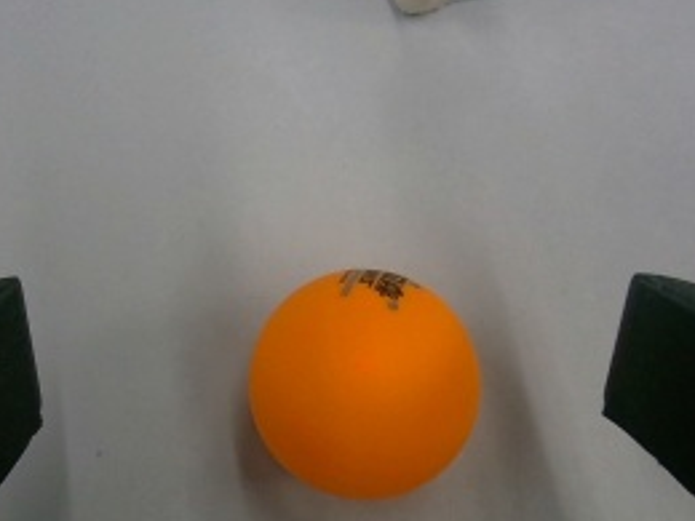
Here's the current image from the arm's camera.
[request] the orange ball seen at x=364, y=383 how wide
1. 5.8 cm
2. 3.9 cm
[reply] 2. 3.9 cm
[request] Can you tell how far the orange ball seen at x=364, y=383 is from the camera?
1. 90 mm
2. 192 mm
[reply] 1. 90 mm
